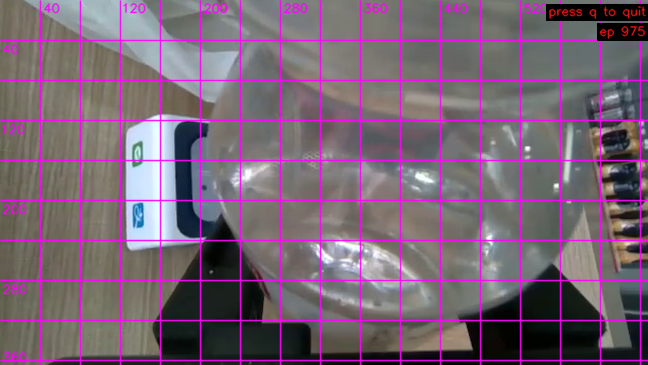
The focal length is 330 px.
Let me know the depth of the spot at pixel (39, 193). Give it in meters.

0.220 metres.

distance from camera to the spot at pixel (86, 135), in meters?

0.245 metres.

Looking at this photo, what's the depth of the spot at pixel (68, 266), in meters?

0.225 metres.

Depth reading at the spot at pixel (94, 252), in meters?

0.236 metres.

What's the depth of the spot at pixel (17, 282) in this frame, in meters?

0.206 metres.

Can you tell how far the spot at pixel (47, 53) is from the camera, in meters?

0.237 metres.

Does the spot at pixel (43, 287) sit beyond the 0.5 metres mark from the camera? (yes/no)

No.

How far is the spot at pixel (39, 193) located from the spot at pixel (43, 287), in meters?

0.061 metres.

